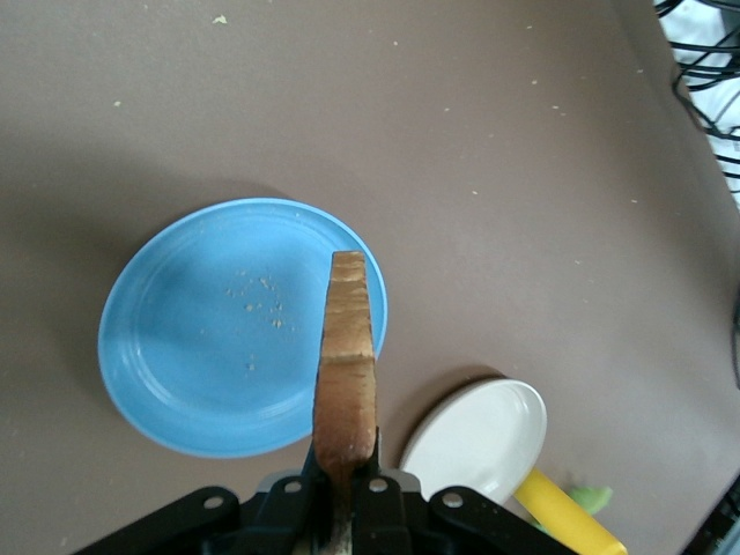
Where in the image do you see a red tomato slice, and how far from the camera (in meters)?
I'd need a view that shows the red tomato slice, and this one doesn't.
Where in the image can you see a blue plate?
<208, 335>
